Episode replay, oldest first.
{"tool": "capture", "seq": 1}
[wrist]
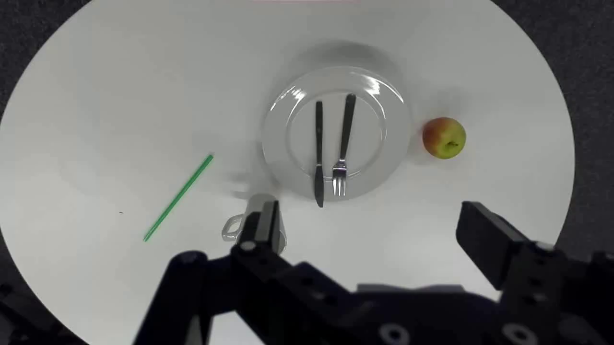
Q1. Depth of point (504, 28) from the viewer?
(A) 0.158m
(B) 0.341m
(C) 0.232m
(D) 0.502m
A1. D

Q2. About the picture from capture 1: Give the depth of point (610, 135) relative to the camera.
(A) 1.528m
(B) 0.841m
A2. A

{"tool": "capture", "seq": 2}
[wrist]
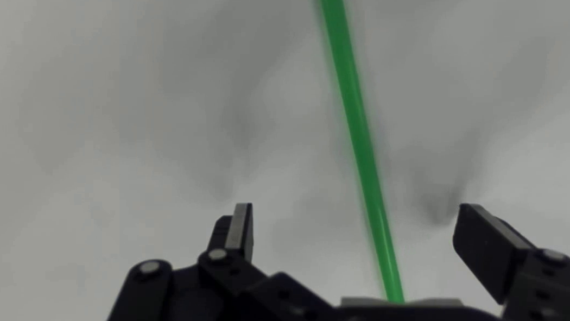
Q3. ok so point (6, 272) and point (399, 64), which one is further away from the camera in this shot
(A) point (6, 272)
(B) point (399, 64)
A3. A

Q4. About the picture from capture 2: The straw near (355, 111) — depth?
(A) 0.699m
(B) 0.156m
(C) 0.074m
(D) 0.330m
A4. B

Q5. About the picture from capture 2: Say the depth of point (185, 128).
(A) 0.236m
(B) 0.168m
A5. B

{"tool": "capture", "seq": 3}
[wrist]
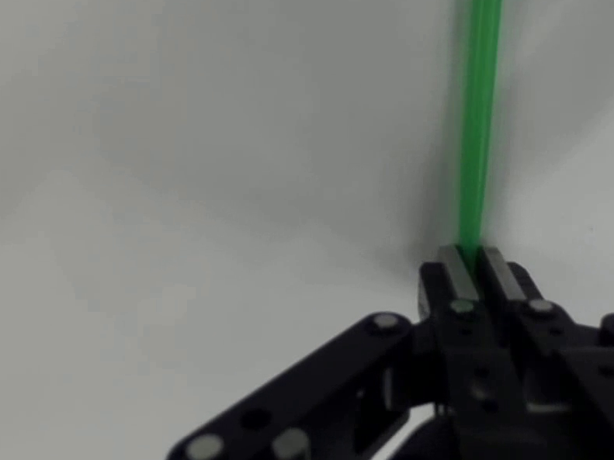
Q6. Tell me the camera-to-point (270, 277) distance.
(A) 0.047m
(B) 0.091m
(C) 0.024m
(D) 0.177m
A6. D

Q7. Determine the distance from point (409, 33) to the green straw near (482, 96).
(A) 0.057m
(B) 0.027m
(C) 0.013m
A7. B

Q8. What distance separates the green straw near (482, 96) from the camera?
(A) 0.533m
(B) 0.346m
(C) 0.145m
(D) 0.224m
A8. C

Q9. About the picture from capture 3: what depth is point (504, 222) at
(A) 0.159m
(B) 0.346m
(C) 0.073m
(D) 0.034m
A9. A

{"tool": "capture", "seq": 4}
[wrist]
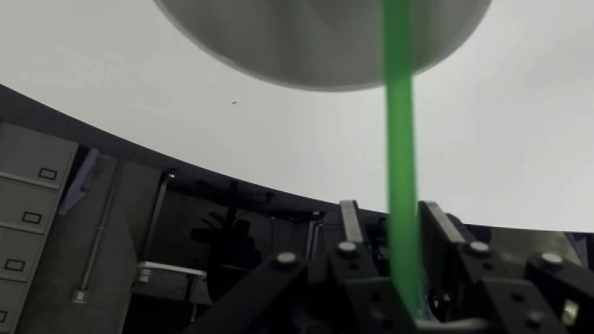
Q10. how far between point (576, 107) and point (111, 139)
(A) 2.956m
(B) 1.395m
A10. A

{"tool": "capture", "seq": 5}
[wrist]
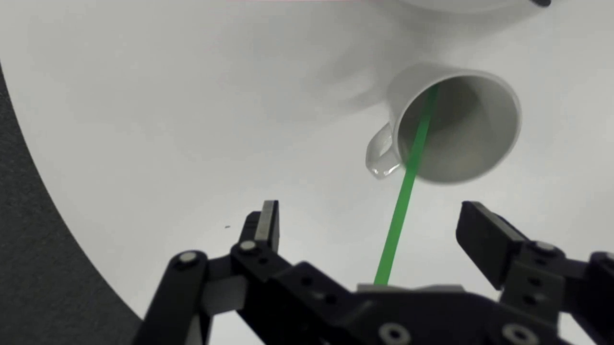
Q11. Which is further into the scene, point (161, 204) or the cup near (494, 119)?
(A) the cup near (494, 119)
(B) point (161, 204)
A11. B

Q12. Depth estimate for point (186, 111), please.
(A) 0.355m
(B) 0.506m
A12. A

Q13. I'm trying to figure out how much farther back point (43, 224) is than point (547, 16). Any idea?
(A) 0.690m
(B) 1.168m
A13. B

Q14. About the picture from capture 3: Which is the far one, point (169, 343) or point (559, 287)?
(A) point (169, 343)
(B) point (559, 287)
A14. A

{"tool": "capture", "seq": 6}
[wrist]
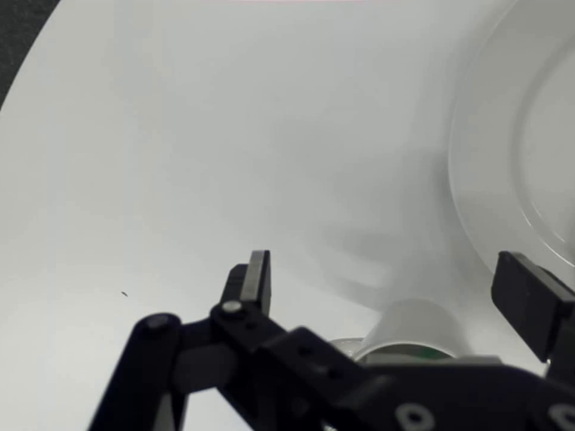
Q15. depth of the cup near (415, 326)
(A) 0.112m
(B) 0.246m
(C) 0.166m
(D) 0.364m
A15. B

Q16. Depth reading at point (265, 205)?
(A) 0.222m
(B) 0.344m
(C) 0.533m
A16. B

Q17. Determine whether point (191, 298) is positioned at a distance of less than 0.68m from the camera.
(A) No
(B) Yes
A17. B

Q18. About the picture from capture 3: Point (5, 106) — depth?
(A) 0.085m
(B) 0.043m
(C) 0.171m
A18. C

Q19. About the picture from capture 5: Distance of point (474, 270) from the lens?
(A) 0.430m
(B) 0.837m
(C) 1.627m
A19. A

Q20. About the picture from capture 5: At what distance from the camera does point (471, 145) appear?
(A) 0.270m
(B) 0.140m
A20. A

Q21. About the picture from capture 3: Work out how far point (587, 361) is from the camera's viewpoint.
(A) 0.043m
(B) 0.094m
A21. B

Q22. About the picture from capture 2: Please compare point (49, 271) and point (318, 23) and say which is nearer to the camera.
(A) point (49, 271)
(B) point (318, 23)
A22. B

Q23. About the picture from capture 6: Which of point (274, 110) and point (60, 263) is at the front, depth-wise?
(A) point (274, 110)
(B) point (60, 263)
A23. A

